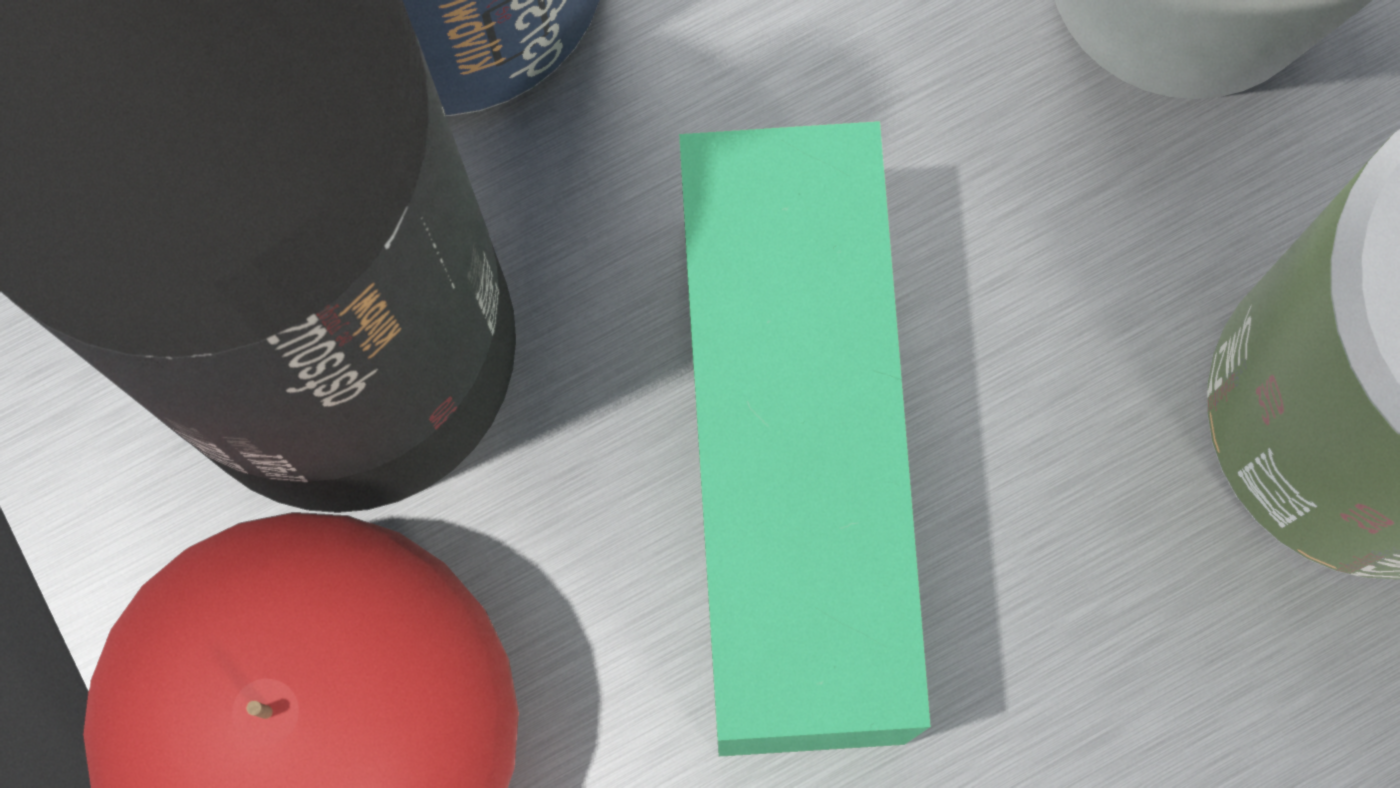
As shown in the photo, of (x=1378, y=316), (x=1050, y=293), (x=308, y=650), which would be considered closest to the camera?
(x=1378, y=316)

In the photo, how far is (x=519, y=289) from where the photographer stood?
0.496 m

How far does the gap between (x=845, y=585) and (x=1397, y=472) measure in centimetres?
10.1

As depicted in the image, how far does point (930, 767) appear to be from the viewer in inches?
18.65

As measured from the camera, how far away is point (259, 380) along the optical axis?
360 mm

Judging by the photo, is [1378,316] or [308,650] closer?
[1378,316]

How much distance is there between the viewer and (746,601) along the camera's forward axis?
421 millimetres

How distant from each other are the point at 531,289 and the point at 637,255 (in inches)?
0.96

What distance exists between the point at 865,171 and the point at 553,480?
10.2 centimetres

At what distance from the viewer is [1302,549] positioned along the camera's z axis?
0.473 meters

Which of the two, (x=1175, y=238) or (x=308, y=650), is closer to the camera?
(x=308, y=650)

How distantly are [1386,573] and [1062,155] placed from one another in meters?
0.114

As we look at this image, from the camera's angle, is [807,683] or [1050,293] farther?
[1050,293]

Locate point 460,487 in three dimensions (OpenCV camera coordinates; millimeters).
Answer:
(-52, 20, 487)

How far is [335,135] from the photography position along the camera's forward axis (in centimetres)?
30.3

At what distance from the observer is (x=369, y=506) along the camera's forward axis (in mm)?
483

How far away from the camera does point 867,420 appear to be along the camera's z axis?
42.8 cm

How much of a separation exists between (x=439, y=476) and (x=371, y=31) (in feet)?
0.626

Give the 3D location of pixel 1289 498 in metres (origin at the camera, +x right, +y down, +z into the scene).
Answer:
(0.118, 0.021, 0.450)

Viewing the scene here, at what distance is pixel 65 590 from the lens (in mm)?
483

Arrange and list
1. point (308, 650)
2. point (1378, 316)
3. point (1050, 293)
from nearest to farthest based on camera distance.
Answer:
point (1378, 316) → point (308, 650) → point (1050, 293)

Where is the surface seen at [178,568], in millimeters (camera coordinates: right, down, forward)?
(-98, 33, 423)

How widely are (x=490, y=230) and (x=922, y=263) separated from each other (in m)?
0.096
